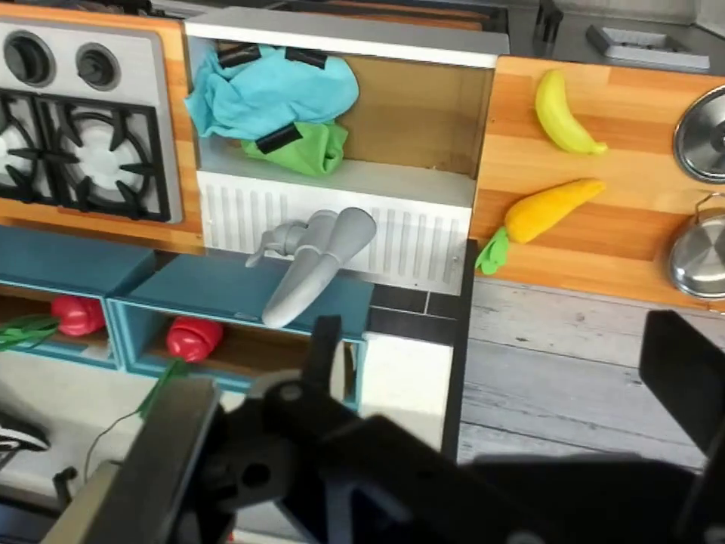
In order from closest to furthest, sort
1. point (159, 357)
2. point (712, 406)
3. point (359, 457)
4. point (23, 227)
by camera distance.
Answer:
point (359, 457) → point (712, 406) → point (159, 357) → point (23, 227)

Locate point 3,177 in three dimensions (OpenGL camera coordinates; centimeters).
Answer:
(-46.3, 12.2, -75.0)

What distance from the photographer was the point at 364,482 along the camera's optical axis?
84 millimetres

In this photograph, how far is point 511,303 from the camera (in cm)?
61.4

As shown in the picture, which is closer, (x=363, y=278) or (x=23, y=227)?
(x=363, y=278)

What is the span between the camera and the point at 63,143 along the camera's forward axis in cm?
69.9

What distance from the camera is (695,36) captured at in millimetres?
797

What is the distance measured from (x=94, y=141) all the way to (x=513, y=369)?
1.807ft

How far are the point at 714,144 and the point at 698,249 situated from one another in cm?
10.7

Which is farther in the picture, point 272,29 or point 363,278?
point 363,278

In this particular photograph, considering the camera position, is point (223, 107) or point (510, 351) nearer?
point (510, 351)

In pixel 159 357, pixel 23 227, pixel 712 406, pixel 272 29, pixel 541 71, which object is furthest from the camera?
pixel 23 227

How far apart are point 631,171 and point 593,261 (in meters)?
0.109

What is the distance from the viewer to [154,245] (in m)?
0.751

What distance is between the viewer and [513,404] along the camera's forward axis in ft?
1.604

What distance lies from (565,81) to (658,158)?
12.3 cm

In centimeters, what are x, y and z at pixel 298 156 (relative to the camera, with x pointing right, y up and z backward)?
(-7.3, 13.3, -64.5)

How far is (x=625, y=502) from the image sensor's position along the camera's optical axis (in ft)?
0.265

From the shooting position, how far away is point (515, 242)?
0.590 meters

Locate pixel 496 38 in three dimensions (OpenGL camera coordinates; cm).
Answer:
(14.6, 25.4, -59.4)

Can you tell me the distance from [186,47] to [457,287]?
409 millimetres

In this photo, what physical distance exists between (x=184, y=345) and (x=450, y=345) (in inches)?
11.37

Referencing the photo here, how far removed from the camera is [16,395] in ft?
2.620
